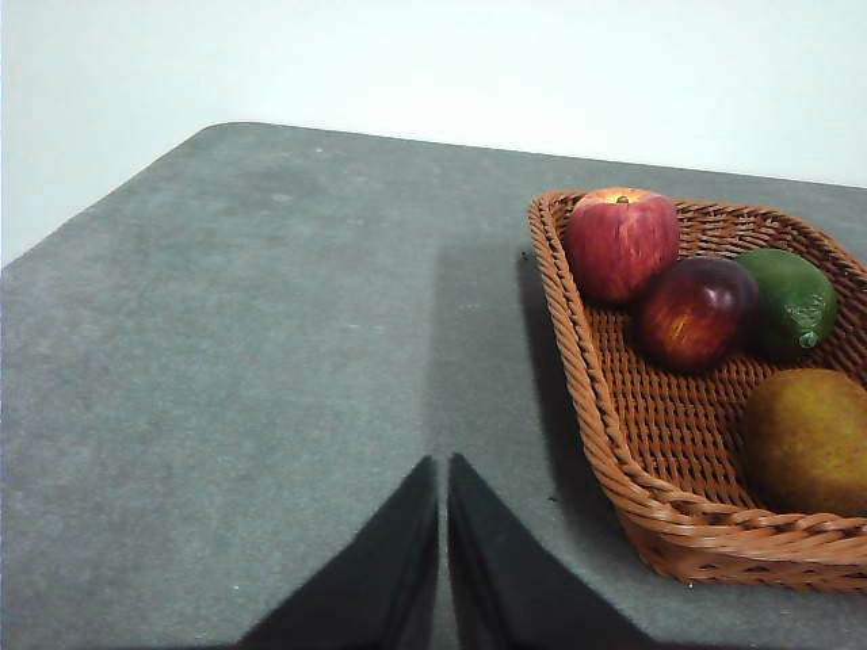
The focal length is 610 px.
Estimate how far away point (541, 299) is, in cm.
42.3
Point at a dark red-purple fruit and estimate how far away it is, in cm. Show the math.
Position in the image: (698, 313)
Opposite edges: (663, 364), (731, 261)
Size in pixels = √((731 - 663)² + (364 - 261)²) = 123 px
True size ≈ 6.5 cm
Distance = focal length · true size / size in pixels = 610 · 6.5 / 123 = 32.2 cm
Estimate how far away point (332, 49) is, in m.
0.658
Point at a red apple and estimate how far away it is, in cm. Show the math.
Position in the image: (623, 240)
Opposite edges: (621, 187), (621, 304)
Size in pixels = 304 - 187 = 117 px
True size ≈ 7.4 cm
Distance = focal length · true size / size in pixels = 610 · 7.4 / 117 = 38.6 cm
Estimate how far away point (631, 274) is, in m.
0.367
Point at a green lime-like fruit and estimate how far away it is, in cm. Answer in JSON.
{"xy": [787, 297], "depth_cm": 33.9}
